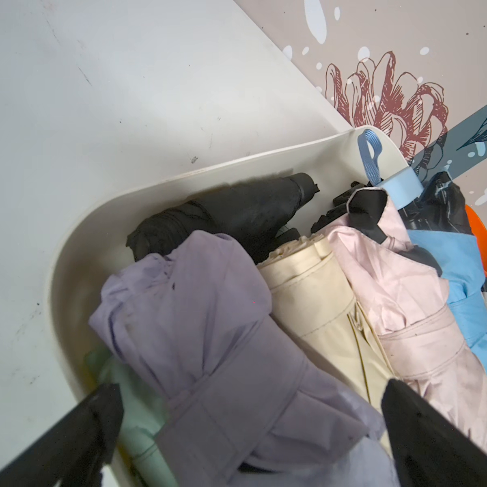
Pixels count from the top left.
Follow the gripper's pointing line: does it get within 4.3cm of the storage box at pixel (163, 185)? No
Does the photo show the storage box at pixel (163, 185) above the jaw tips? Yes.
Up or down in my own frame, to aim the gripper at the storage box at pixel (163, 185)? The gripper should go up.
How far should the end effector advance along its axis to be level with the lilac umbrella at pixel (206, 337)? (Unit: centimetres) About 1.7cm along the axis.
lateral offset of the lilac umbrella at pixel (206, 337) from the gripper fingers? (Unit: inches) Roughly 0.7in to the left.
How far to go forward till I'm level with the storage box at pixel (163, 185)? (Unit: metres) About 0.078m along the axis.
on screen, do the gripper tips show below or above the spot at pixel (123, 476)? The gripper tips appear above the spot at pixel (123, 476) in the photo.
